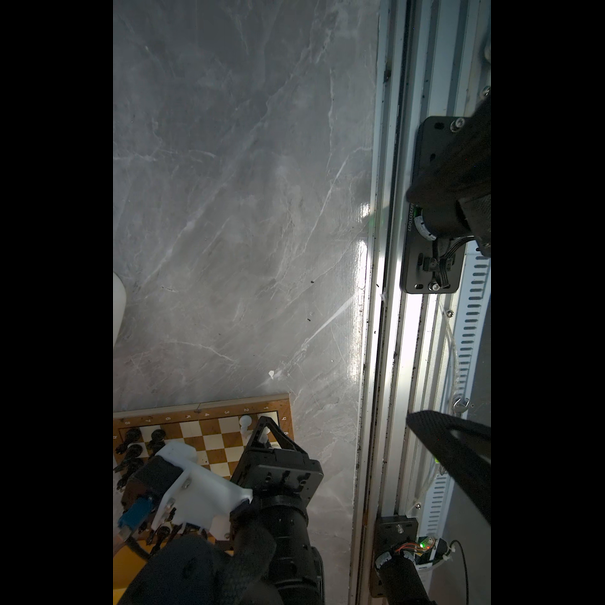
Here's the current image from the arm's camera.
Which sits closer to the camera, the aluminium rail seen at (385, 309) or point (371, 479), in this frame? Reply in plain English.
Comparing how far the aluminium rail seen at (385, 309) and point (371, 479) are from the camera, the nearer is the aluminium rail seen at (385, 309).
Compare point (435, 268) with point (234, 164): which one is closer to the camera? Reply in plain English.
Checking point (435, 268) against point (234, 164), the one with less depth is point (234, 164).
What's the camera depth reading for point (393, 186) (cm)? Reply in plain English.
The estimated depth of point (393, 186) from the camera is 25.8 cm.
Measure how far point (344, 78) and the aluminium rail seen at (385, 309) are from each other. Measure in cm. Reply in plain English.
The estimated distance from the aluminium rail seen at (385, 309) to point (344, 78) is 27.0 cm.
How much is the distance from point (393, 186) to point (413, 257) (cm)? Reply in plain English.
Measured point to point, point (393, 186) and point (413, 257) are 9.0 cm apart.
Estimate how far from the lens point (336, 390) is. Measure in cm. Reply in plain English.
The z-distance from the camera to point (336, 390) is 31.6 cm.
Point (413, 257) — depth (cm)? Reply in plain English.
The range from the camera to point (413, 257) is 27.1 cm.
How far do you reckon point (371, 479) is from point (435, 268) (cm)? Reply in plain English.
Between point (371, 479) and point (435, 268), the distance is 36.3 cm.
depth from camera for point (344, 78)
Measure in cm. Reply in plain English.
The distance from the camera to point (344, 78) is 22.9 cm.
